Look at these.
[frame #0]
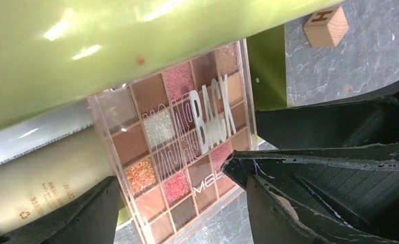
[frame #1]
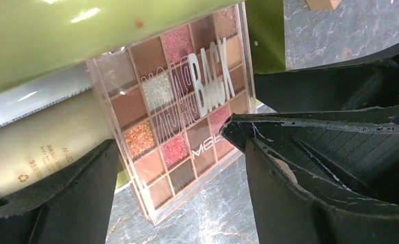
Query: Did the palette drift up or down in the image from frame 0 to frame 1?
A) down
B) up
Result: B) up
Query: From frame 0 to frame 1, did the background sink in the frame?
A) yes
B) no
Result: B) no
